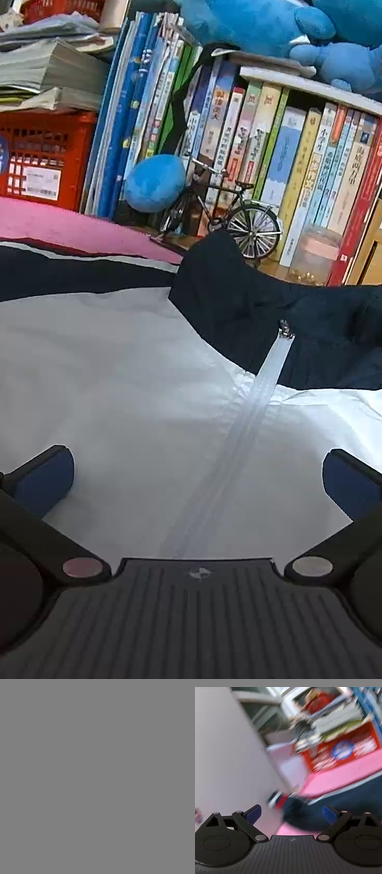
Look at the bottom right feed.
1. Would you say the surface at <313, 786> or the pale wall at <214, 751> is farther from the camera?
I'd go with the surface at <313, 786>.
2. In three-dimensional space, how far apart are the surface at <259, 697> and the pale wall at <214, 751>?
Around 0.405 metres.
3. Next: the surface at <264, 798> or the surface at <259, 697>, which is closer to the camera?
The surface at <264, 798> is in front.
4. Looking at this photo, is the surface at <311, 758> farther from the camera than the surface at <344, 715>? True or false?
true
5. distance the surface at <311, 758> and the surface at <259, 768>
Close to 0.261 metres.
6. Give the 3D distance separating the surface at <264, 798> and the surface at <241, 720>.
About 0.290 metres, straight-line.
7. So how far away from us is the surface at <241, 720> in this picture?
The depth is 0.321 metres.
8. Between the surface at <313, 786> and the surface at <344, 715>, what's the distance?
Close to 0.302 metres.
